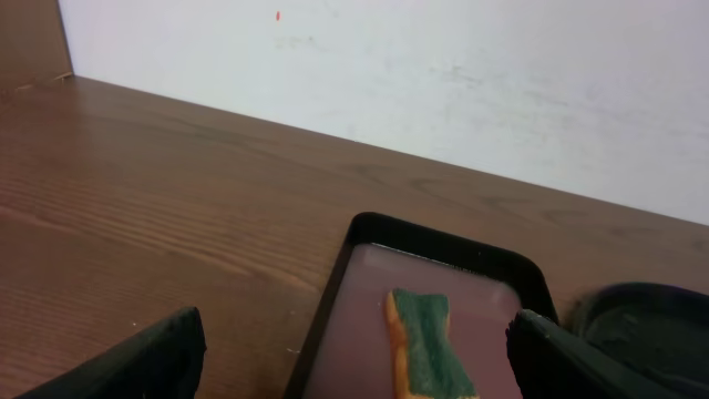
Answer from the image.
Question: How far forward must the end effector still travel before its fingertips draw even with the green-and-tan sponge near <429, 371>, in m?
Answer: Close to 0.093 metres.

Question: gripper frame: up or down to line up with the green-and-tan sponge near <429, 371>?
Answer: You'd move down.

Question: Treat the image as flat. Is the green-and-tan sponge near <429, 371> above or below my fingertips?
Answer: The green-and-tan sponge near <429, 371> appears below the fingertips in the image.

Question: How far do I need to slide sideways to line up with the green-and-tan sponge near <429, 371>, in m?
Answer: Best guess: 0.048 metres to the right.

